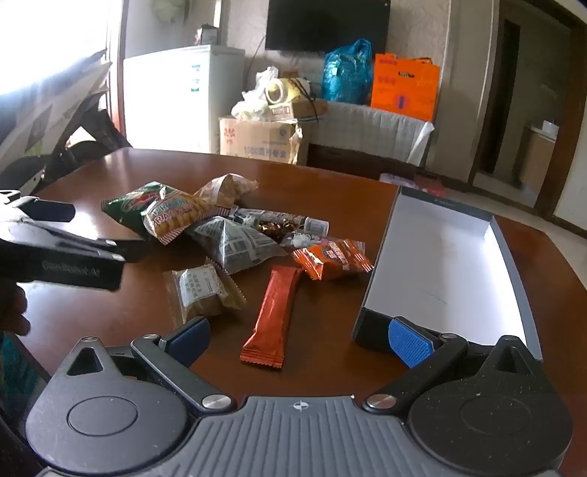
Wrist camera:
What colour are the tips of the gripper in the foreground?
The gripper's tips are blue.
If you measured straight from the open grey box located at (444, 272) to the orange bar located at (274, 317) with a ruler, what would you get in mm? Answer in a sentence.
Measured in 3D, the distance from the open grey box located at (444, 272) to the orange bar located at (274, 317) is 214mm.
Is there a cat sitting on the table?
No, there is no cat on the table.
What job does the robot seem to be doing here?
Picking up snack packets, perhaps to put them in the bin
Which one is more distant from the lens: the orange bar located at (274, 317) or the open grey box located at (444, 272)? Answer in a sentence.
Seen from the camera, of the orange bar located at (274, 317) and the open grey box located at (444, 272) the further one is the open grey box.
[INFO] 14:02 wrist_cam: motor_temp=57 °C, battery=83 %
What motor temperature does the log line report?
57 °C
